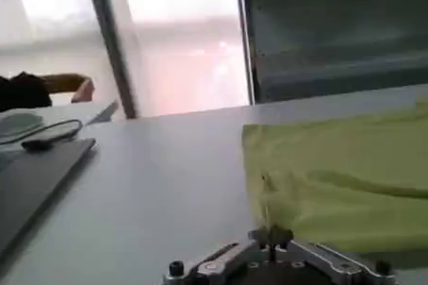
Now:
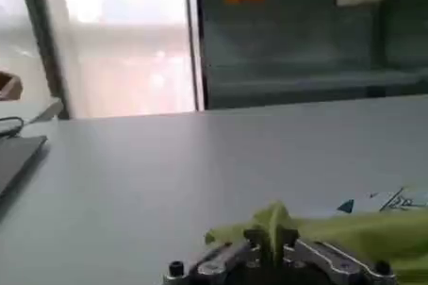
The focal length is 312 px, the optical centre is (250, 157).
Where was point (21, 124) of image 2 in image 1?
[79, 126]
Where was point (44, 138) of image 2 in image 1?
[93, 141]
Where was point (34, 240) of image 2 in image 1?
[67, 246]
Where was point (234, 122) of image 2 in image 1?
[276, 117]
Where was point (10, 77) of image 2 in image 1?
[84, 79]
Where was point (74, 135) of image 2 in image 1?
[122, 136]
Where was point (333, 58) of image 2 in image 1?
[398, 37]
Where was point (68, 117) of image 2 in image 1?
[133, 115]
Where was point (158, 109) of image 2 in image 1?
[215, 102]
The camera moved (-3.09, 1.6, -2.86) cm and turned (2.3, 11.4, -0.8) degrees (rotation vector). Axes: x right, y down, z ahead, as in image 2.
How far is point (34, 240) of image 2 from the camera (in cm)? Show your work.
Same point in image 1: (67, 246)
Lens distortion: small
Without the rotation = (67, 246) rotated by (-2.3, -11.4, 0.8) degrees = (-34, 272)
Disparity in x = -34 - 34 = -68 px
Pixels from centre = -34 - 250 = -284 px
Depth = (focal length * move right - pixels from centre * move ahead) / disparity = (312 * (-3.09) - (-284) * (-2.86)) / (-68) = (-964.08 - 812.24) / (-68) = -1776.32 / (-68) = 26.1 cm
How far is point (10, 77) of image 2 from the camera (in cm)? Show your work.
Same point in image 1: (84, 79)
Lens distortion: small
Without the rotation = (84, 79) rotated by (-2.3, -11.4, 0.8) degrees = (-3, 79)
Disparity in x = -3 - 10 = -13 px
Pixels from centre = -3 - 250 = -253 px
Depth = (focal length * move right - pixels from centre * move ahead) / disparity = (312 * (-3.09) - (-253) * (-2.86)) / (-13) = (-964.08 - 723.58) / (-13) = -1687.66 / (-13) = 129.8 cm
